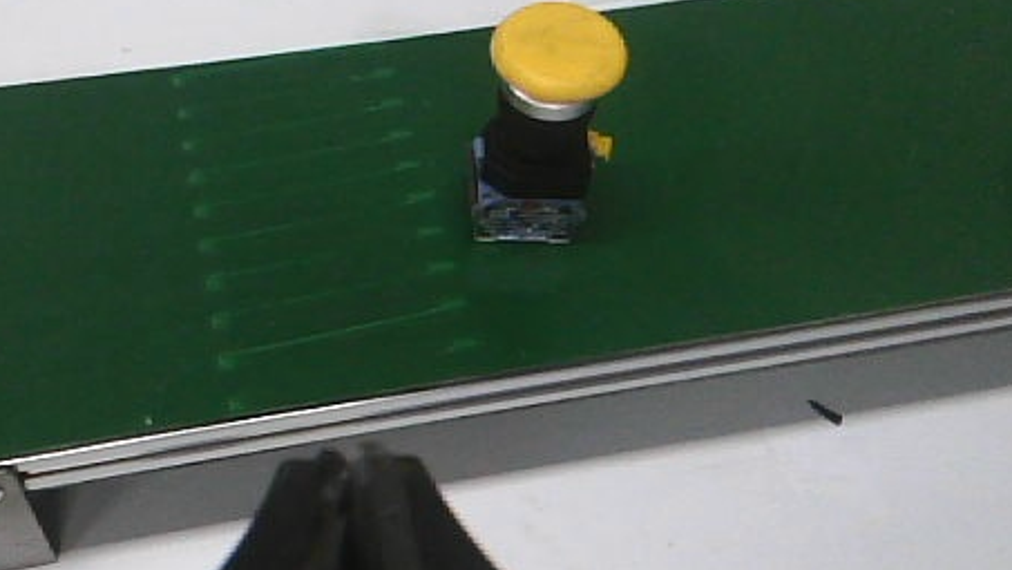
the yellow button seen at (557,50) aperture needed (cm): 3.6
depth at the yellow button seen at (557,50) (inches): 11.8
